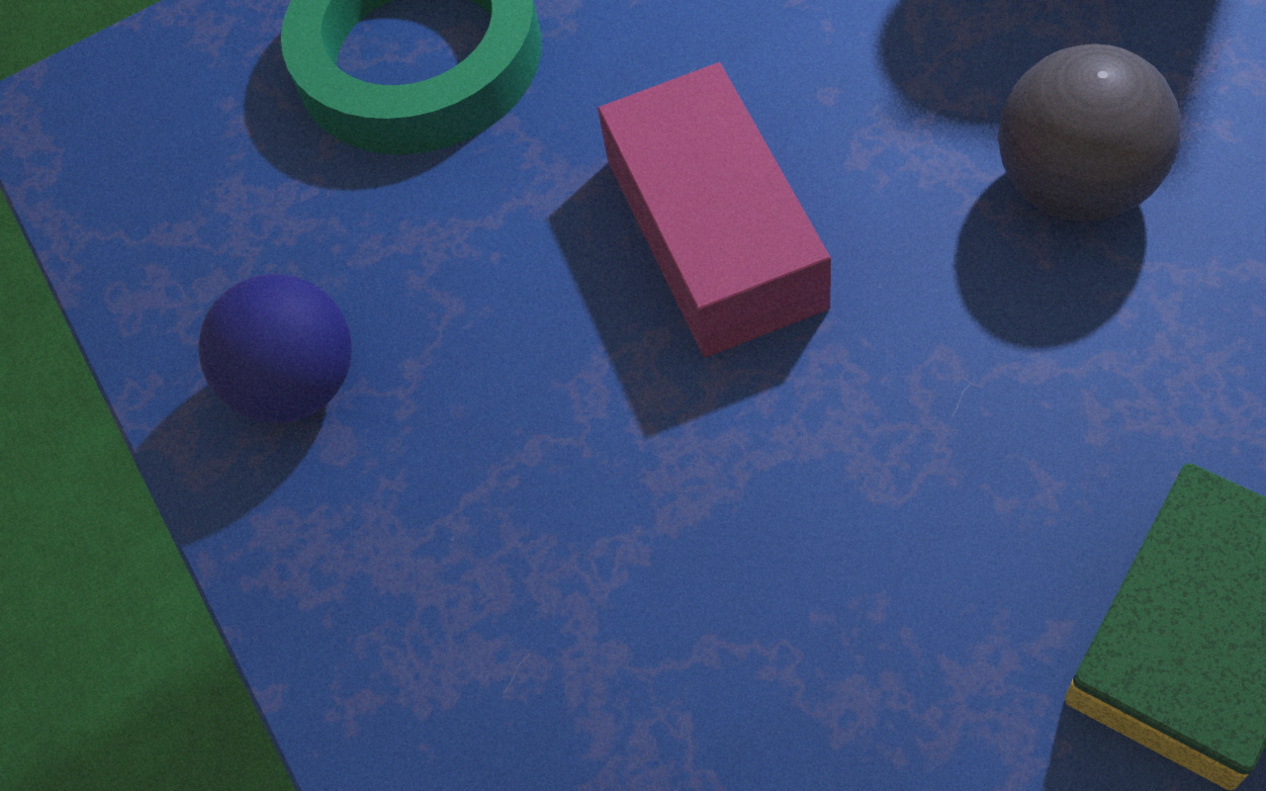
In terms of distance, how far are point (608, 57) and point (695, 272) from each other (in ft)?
0.49

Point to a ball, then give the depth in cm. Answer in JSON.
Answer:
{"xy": [1089, 132], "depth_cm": 54.0}

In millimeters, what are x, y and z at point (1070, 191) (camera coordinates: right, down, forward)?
(162, -76, 552)

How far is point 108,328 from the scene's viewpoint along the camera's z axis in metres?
0.62

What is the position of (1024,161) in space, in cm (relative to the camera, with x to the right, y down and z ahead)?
(14.6, -8.7, 55.8)

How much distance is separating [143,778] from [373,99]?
0.86 metres

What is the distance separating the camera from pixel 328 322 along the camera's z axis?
1.821ft

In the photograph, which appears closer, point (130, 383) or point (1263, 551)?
point (1263, 551)

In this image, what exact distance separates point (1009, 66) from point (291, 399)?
1.080ft

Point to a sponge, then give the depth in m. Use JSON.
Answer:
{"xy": [1189, 634], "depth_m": 0.480}

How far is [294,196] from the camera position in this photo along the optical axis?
64.1cm

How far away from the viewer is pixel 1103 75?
1.778ft

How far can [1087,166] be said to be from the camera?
1.784ft

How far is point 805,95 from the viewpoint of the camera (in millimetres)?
638

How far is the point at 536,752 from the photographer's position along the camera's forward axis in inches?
20.09

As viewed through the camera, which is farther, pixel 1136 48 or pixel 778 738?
pixel 1136 48

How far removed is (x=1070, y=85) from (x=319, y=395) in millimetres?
299

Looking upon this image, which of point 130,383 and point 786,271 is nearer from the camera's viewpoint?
point 786,271

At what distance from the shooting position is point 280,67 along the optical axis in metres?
0.68
